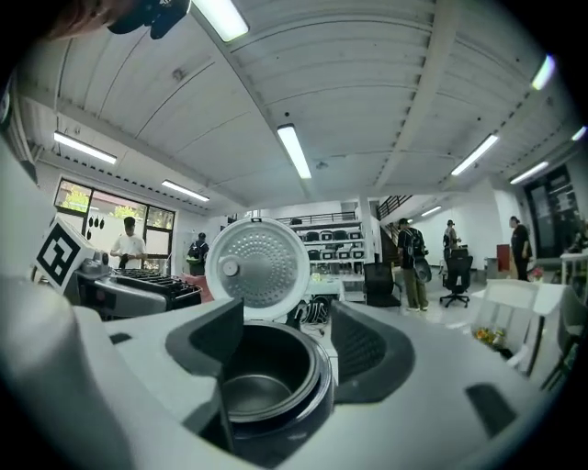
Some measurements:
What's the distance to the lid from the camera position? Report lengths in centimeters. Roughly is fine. 35
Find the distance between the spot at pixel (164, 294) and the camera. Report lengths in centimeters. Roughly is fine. 85
